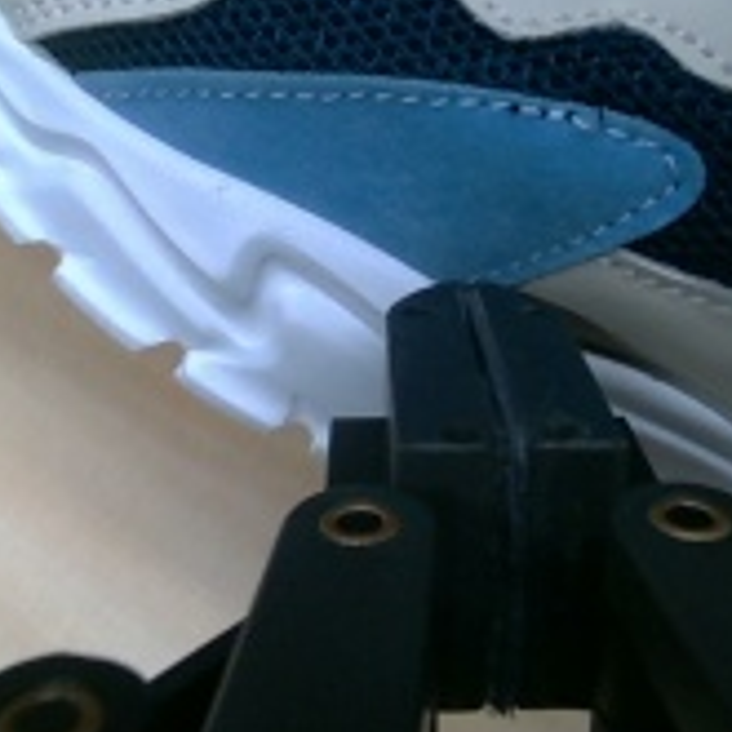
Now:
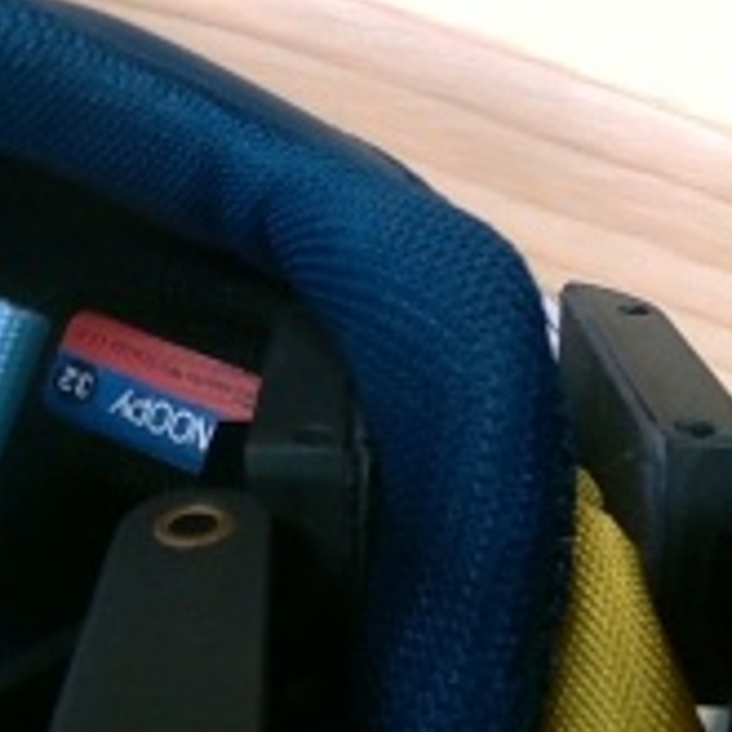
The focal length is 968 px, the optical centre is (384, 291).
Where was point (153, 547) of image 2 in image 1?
on the gripper
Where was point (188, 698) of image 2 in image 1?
on the gripper
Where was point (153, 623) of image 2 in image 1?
on the gripper
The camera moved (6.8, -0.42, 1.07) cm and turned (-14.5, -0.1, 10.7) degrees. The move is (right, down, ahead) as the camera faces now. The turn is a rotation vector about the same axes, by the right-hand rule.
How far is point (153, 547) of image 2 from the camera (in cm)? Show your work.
In image 1: it moves with the camera, so can't triangulate
Depth by eye ≈ 6.7 cm
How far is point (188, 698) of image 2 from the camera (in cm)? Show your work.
In image 1: it moves with the camera, so can't triangulate
Depth by eye ≈ 5.3 cm
